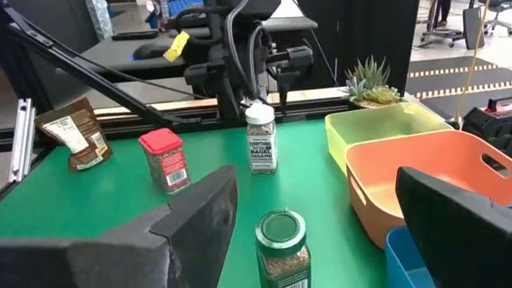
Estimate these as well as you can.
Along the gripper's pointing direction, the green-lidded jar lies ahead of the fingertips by 93 mm.
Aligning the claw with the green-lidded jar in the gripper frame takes 19 mm to the left and 126 mm down.
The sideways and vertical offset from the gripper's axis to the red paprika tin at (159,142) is 211 mm to the left and 122 mm down.
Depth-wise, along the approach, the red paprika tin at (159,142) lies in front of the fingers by 307 mm.
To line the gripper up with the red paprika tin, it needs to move 211 mm to the left.
